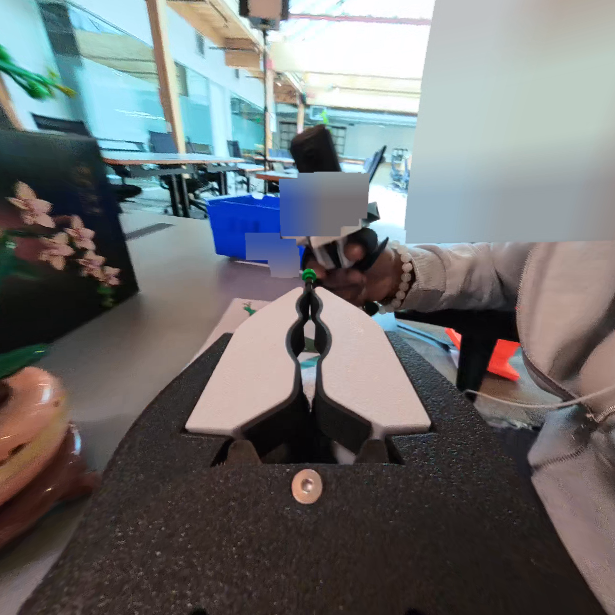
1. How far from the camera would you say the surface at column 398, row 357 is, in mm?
84 mm.
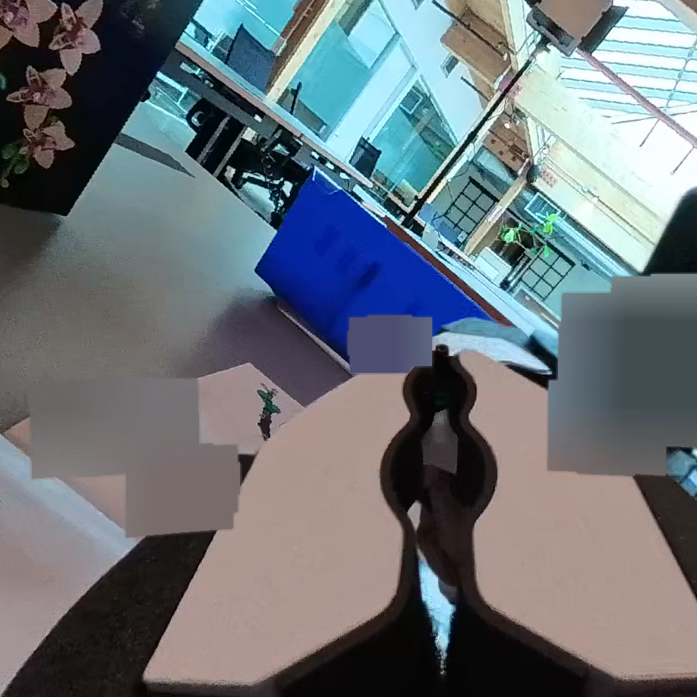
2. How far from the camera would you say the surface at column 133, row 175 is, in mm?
610 mm.
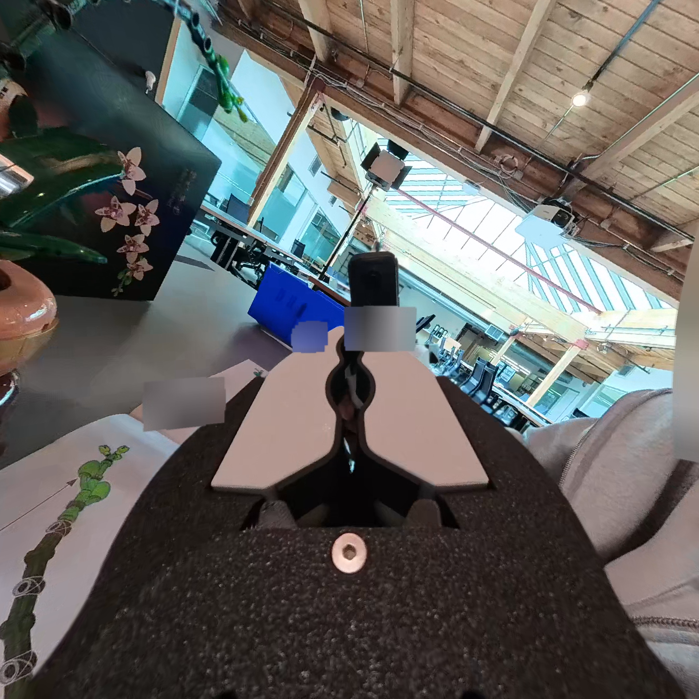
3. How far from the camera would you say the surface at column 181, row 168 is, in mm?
297 mm.
